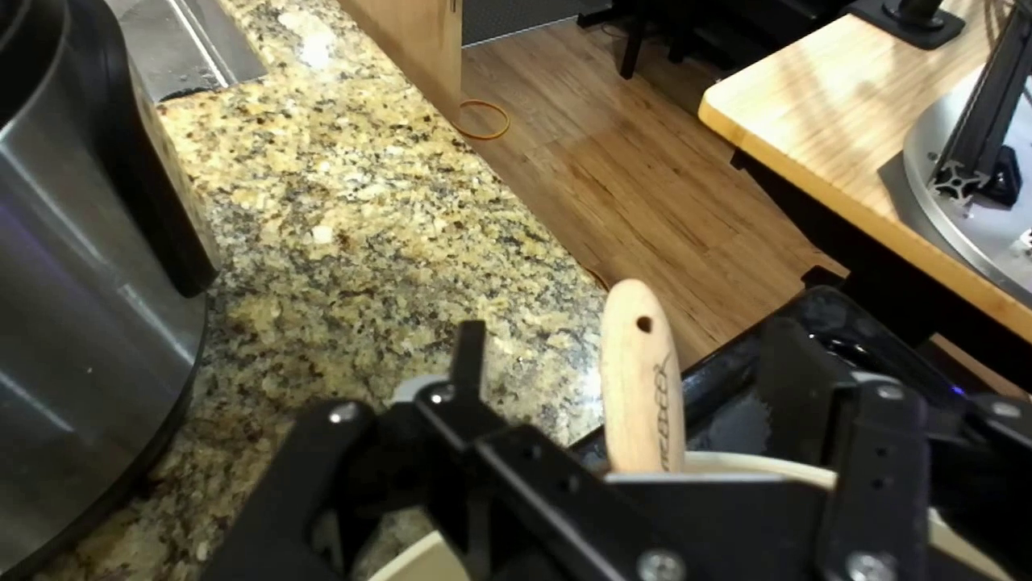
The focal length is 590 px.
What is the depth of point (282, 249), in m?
0.363
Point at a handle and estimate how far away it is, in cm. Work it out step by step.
Position in the image: (642, 400)
Edges: (601, 379), (679, 373)
Size in the image = √((679 - 601)² + (379 - 373)²) = 78 px
Physical size ≈ 2.1 cm
Depth = focal length · physical size / size in the image = 590 · 2.1 / 78 = 15.9 cm
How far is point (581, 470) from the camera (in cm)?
8.9
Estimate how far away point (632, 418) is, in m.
0.157
